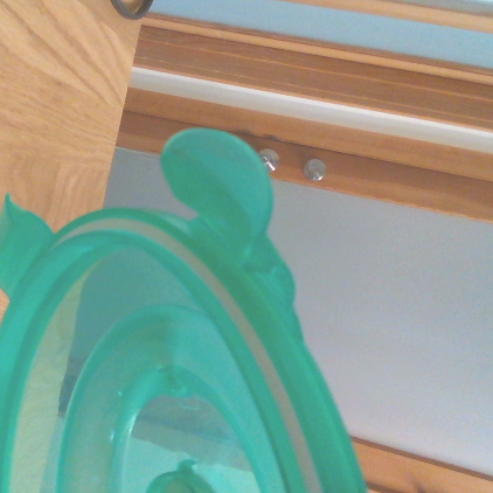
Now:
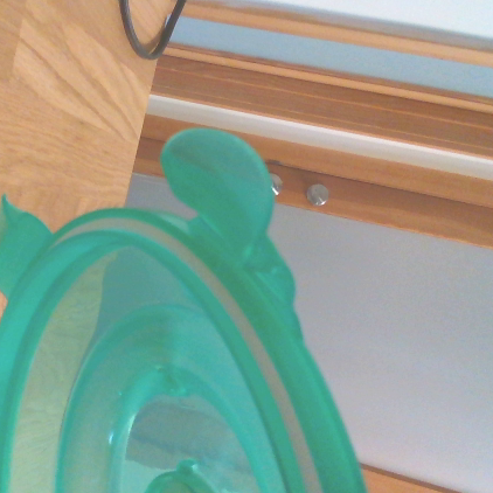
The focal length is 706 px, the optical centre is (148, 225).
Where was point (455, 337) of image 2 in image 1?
[453, 311]
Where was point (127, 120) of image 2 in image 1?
[110, 84]
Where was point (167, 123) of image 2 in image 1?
[161, 98]
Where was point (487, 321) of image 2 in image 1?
[486, 296]
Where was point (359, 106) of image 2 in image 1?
[356, 79]
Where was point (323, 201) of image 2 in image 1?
[320, 176]
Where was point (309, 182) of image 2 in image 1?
[306, 157]
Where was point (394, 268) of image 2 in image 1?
[392, 243]
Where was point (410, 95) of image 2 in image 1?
[408, 66]
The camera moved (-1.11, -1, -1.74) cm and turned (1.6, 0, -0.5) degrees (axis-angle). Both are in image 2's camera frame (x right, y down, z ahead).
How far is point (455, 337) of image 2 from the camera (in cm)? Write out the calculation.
In image 1: (453, 311)
Lens distortion: small
Without the rotation = (453, 311) rotated by (-1.6, 0, 0.5) degrees = (453, 334)
Shift in y = 334 − 337 = -3 px, too small to triangulate
Depth ≈ 206.7 cm
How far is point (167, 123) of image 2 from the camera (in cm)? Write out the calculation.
In image 1: (161, 98)
Lens distortion: small
Without the rotation = (161, 98) rotated by (-1.6, 0, 0.5) degrees = (162, 118)
Shift in x = 162 − 167 = -5 px, too small to triangulate
Depth ≈ 202.8 cm
